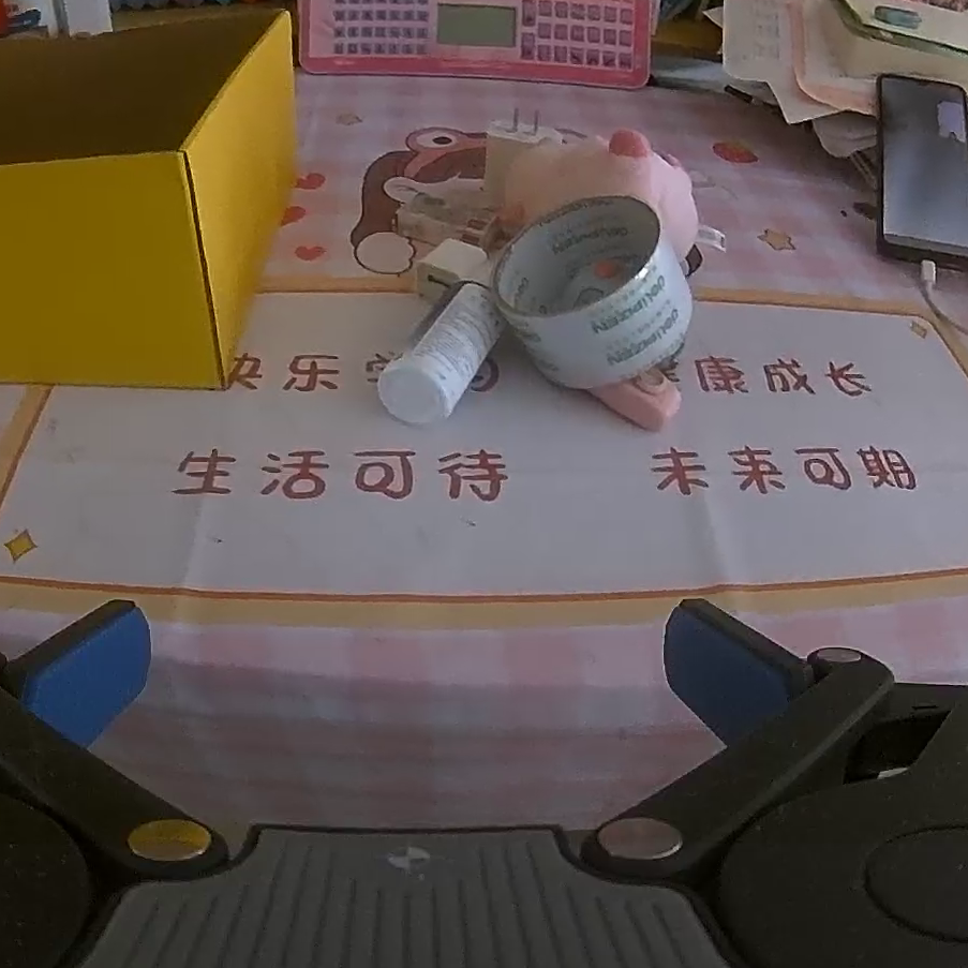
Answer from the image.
A caption banner slides in from one edge of the photo. From which edge, bottom or top, must it come to cover the white bottle at pixel (420,387) before the black phone at pixel (926,218)?
A) bottom
B) top
Answer:
A) bottom
If the hand sits mid-frame, which side of it, left or right, has less room to spare because of the black phone at pixel (926,218)?
A) right
B) left
Answer:
A) right
Scanning this photo from bottom to top, which of the black phone at pixel (926,218) or the white bottle at pixel (420,387) do you reach last?
A) the black phone
B) the white bottle
Answer:
A) the black phone
If the wrist camera rolled 180 degrees about its lens axis, on which side of the black phone at pixel (926,218) would the white bottle at pixel (420,387) appear, right or left?
A) left
B) right
Answer:
B) right
